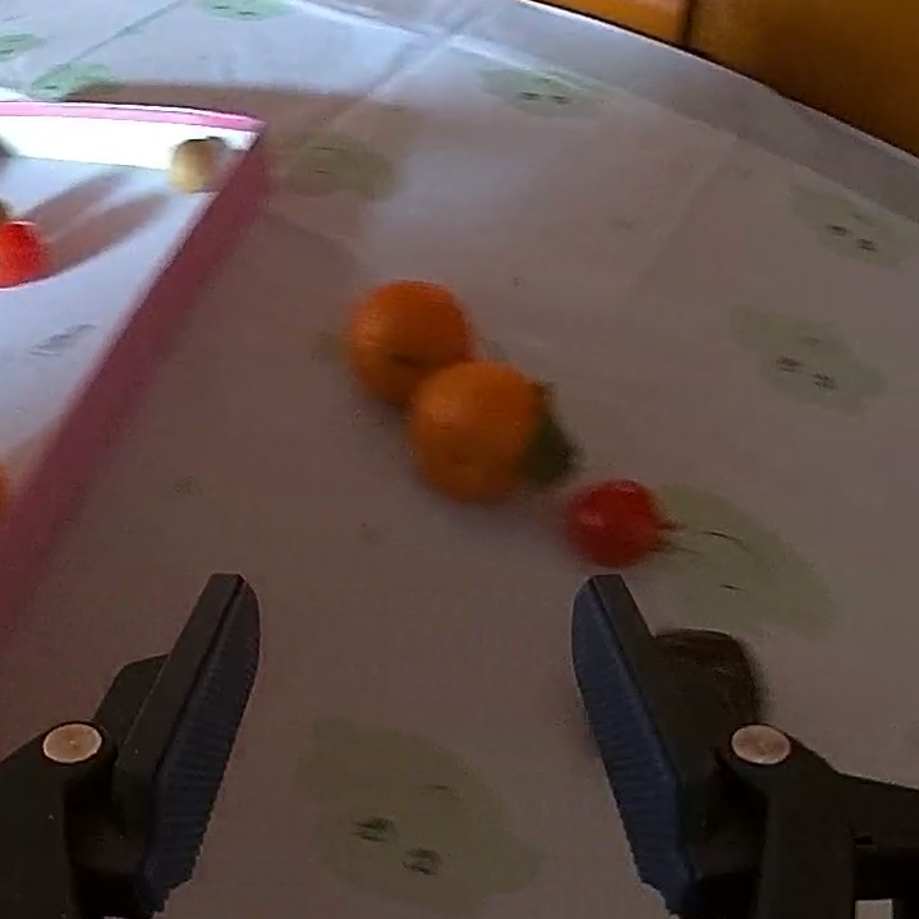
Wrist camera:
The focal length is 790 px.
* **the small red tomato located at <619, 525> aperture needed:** 3 centimetres
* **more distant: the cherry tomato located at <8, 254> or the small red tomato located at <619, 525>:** the cherry tomato
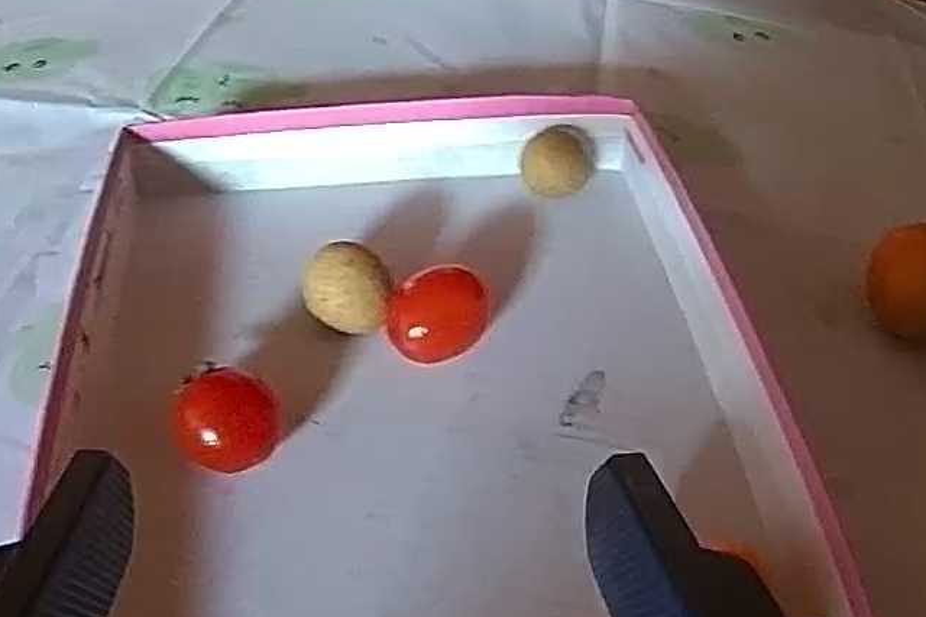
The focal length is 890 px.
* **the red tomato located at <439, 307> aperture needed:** 3 centimetres
